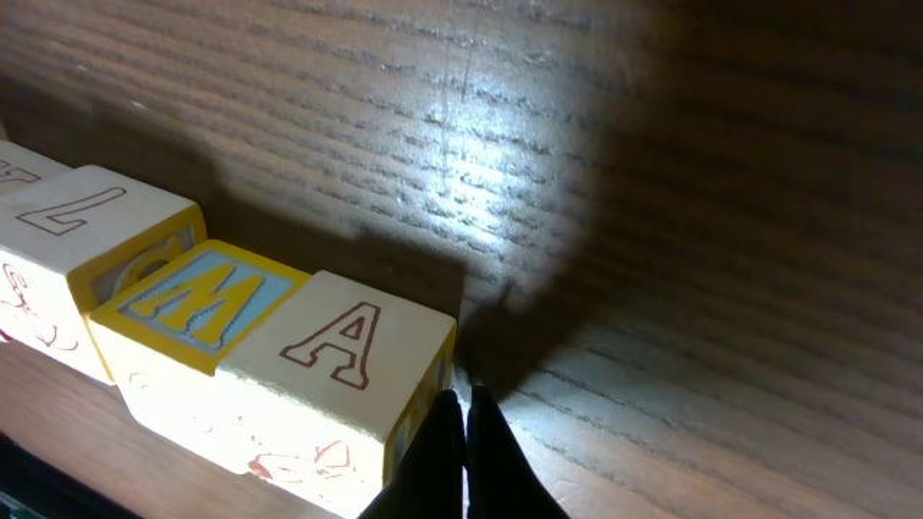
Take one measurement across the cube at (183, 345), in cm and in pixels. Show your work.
Real size: about 4.0 cm
Opposite edges: (156, 431), (217, 241)
Size in the image = sqrt((217 - 156)^2 + (431 - 241)^2) = 200 px
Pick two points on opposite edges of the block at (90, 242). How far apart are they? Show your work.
Real size: about 3.9 cm
Opposite edges: (38, 349), (123, 176)
Size in the image = sqrt((123 - 38)^2 + (349 - 176)^2) = 193 px
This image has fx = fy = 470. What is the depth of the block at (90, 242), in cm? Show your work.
Depth = focal length * real size / size in the image = 470 * 3.9 / 193 = 9.5 cm
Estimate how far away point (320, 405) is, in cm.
6.9
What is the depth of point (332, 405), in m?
0.069
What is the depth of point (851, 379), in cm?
6.6
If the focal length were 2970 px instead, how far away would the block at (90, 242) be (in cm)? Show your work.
Depth = focal length * real size / size in the image = 2970 * 3.9 / 193 = 60.0 cm
